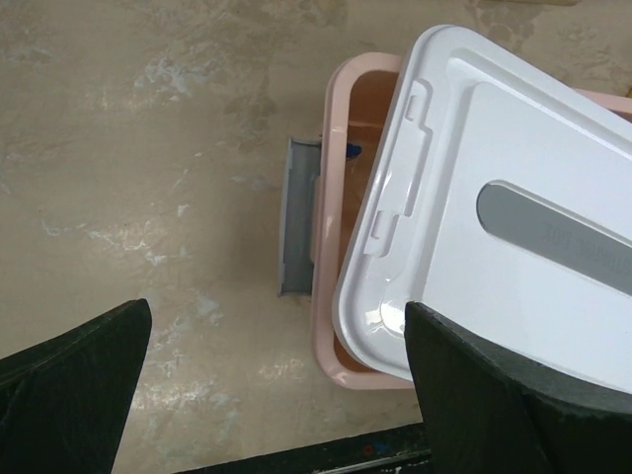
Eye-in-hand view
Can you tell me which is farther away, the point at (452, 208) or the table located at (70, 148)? The table located at (70, 148) is deeper.
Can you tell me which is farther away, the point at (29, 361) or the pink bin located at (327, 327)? The pink bin located at (327, 327) is deeper.
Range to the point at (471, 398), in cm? It's roughly 9.3 cm from the lens.
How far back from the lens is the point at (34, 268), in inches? That's 13.5 in.
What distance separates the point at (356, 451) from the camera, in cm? The point at (356, 451) sits about 43.0 cm away.
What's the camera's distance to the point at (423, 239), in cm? Close to 26.6 cm.
